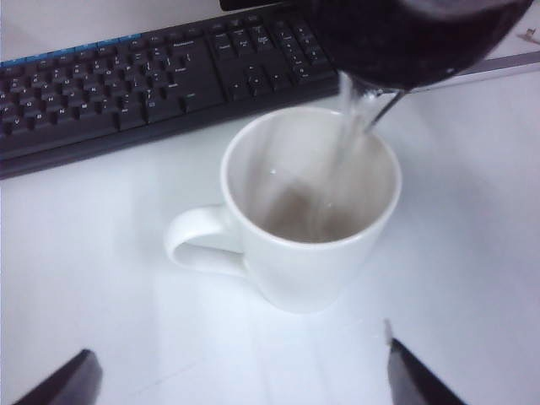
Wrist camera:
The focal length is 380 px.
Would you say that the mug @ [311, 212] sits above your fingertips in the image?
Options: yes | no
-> yes
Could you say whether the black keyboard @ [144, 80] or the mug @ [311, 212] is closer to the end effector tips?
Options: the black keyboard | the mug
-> the mug
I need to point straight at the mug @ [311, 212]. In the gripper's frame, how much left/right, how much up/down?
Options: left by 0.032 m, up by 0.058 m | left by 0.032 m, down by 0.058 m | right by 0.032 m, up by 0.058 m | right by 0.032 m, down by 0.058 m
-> right by 0.032 m, down by 0.058 m
